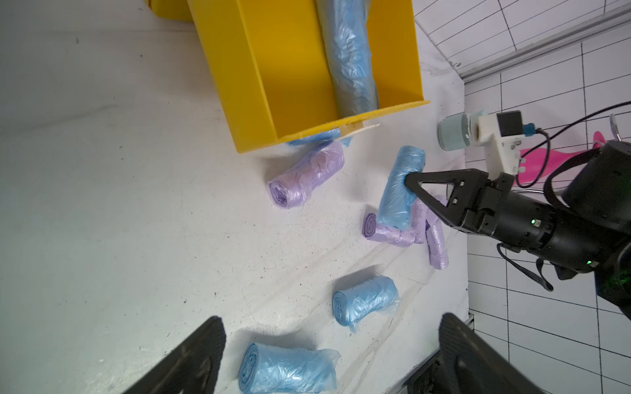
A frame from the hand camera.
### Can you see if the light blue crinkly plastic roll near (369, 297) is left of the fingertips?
no

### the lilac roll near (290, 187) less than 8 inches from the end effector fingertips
yes

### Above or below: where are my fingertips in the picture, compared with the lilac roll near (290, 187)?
below

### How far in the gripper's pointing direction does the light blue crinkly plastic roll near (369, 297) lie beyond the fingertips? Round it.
6 inches

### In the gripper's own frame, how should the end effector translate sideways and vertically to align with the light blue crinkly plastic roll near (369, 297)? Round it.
2 inches right, then 7 inches down

